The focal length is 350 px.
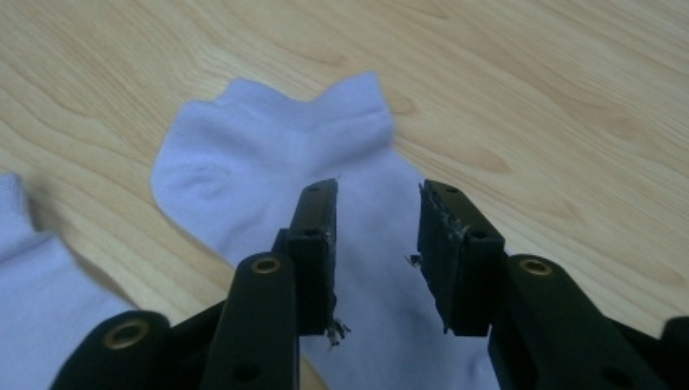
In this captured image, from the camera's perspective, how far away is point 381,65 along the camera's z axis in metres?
0.17

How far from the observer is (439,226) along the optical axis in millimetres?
84

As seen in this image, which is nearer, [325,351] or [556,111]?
[325,351]

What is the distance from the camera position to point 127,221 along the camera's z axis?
135 millimetres

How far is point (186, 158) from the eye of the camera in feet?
0.47

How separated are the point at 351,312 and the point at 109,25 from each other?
0.565ft

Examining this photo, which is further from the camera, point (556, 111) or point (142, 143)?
point (556, 111)

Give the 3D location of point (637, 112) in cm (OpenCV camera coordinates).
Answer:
(15.1, -4.2, 18.1)

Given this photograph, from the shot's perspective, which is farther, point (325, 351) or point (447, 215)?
point (325, 351)

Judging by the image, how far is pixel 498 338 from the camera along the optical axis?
0.07 meters

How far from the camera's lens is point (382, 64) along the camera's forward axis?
0.17 metres

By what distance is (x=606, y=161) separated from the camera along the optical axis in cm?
16.8

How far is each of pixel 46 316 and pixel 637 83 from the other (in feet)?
0.93

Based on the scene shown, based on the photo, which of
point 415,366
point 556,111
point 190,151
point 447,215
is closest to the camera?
point 447,215

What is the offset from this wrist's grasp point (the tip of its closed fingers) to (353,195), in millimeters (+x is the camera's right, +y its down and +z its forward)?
(-5, -6, 34)

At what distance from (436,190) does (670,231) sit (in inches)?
5.48

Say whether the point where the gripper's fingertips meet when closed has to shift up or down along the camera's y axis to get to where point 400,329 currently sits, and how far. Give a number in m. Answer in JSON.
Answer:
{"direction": "down", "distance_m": 0.043}

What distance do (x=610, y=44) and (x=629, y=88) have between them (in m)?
0.03

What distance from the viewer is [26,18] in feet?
0.53

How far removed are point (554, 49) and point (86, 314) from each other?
9.65 inches

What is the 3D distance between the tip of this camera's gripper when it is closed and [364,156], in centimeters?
4.7

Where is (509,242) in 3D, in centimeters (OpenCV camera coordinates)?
(6.9, 2.0, 14.7)

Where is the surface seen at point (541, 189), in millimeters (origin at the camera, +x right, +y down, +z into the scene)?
(89, -2, 159)

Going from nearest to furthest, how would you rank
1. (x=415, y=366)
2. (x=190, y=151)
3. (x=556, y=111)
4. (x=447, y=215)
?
(x=447, y=215) → (x=415, y=366) → (x=190, y=151) → (x=556, y=111)

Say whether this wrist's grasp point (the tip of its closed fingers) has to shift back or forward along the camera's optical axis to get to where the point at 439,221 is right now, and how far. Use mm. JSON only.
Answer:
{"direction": "back", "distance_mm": 28}

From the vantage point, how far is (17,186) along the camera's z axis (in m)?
0.12

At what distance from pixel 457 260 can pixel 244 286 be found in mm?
43
